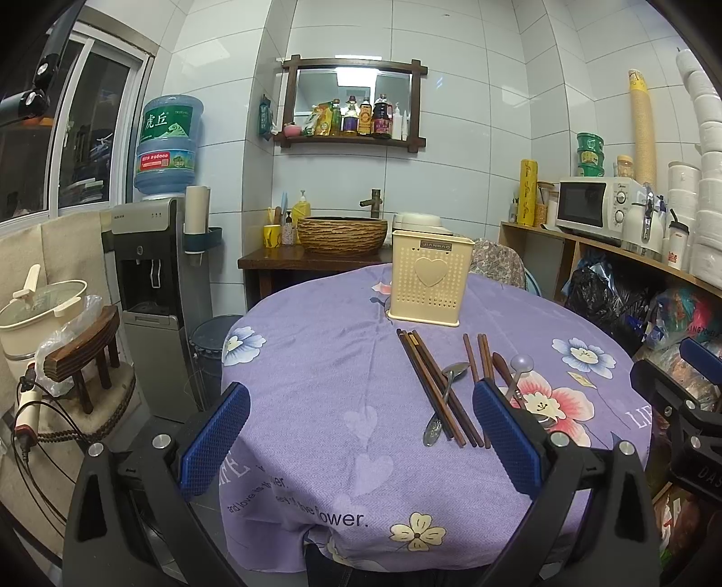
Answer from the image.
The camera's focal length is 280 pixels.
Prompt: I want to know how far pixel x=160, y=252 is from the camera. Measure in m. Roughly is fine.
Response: Roughly 0.74 metres from the viewpoint.

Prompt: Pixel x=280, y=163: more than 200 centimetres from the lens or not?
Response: No.

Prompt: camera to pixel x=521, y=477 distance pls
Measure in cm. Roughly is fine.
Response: About 6 centimetres from the camera.

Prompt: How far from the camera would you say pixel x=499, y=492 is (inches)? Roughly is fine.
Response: Pixel x=499, y=492 sits about 7 inches away.

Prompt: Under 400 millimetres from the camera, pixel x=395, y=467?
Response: Yes.

